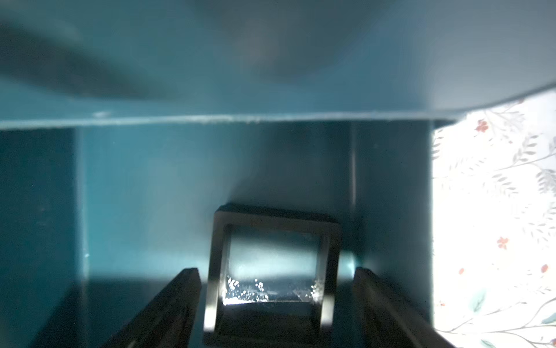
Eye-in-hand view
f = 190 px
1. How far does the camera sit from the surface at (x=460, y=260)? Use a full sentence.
From the lens, the surface at (x=460, y=260) is about 20.1 centimeters away.
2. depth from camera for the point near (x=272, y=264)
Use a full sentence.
The point near (x=272, y=264) appears at a camera distance of 12.4 centimeters.
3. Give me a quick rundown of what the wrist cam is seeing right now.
The camera looks down into a teal compartment with a small dark square-framed item inside it, and two dark gripper fingers reach in from the bottom edge. A teal panel or rim runs across the top of the view. On the right there's a white surface printed with leaves, sprigs and small red flowers.
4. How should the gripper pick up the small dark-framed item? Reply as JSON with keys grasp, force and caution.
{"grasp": "close the fingers on the left and right outer sides of the frame", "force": "light", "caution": "avoid pressing on the clear-looking middle or bumping the teal walls"}
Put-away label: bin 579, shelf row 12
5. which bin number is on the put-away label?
579
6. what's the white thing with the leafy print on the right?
a floral-patterned surface, maybe a cloth
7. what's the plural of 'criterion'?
criteria
